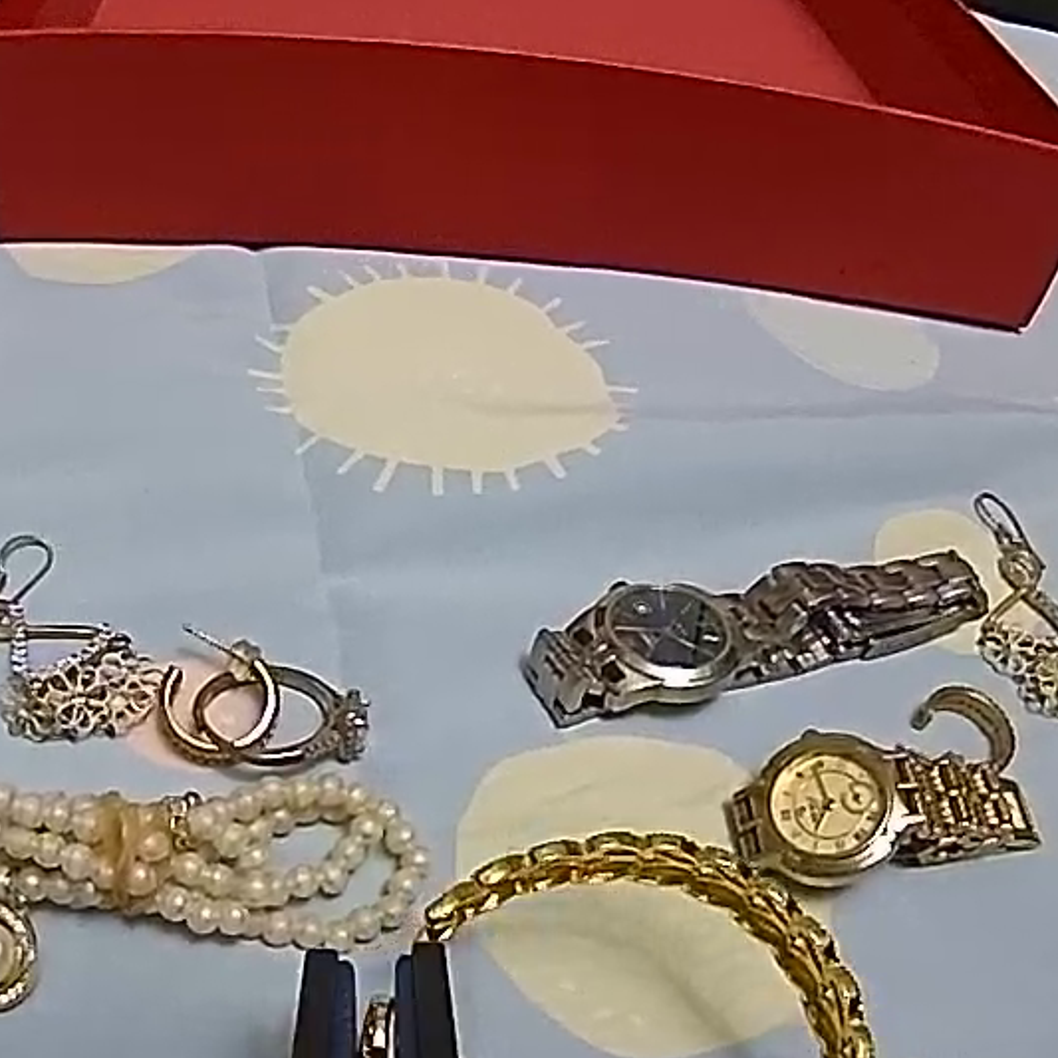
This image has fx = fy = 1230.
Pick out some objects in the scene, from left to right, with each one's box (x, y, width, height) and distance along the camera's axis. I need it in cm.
ring: [191, 659, 176, 111]; 17.2 cm
silver wristwatch: [524, 552, 463, 175]; 18.3 cm
gold wristwatch: [727, 687, 311, 202]; 16.4 cm

